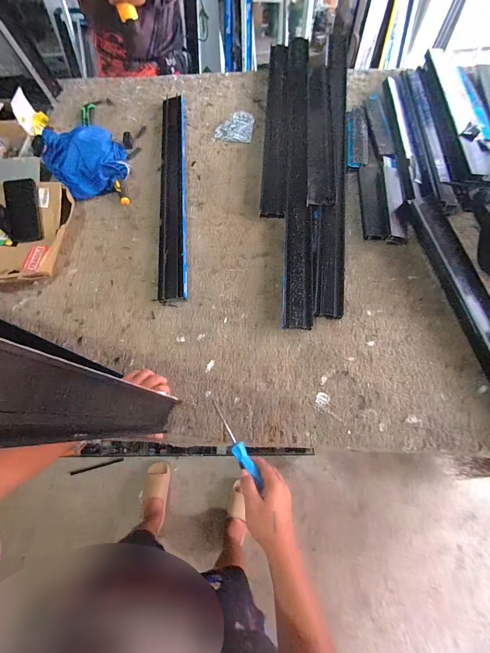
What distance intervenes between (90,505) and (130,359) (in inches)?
38.79

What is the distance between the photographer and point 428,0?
172.7 cm

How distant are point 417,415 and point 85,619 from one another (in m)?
0.69

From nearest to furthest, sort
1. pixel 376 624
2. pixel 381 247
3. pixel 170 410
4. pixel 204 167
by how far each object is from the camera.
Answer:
pixel 170 410 → pixel 381 247 → pixel 204 167 → pixel 376 624

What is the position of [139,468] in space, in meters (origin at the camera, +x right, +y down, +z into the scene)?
(-0.468, 0.630, 1.230)

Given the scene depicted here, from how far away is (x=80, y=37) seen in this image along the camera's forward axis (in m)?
1.83

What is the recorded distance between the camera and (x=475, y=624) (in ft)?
3.54

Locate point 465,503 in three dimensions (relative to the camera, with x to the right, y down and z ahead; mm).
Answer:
(906, 729, 1137)

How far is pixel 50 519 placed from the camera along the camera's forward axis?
1.17 meters

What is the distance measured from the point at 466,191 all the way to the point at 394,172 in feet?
0.58

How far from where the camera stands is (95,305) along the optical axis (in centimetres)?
67.5

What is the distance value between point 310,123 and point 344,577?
166.6 centimetres

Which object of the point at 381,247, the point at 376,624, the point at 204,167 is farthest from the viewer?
the point at 376,624

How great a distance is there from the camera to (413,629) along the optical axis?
1.07 metres

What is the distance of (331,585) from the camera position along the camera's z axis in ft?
3.63

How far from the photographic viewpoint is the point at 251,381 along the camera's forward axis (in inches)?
23.60

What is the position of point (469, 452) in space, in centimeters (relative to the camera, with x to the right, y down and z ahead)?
(42.9, 24.2, 52.9)

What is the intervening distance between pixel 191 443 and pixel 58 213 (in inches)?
27.00

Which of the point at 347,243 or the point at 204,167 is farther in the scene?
the point at 204,167

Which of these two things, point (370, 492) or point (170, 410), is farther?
point (370, 492)

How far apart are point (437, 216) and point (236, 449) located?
0.70m

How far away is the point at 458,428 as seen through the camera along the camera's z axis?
0.55 m

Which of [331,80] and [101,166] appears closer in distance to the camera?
[101,166]
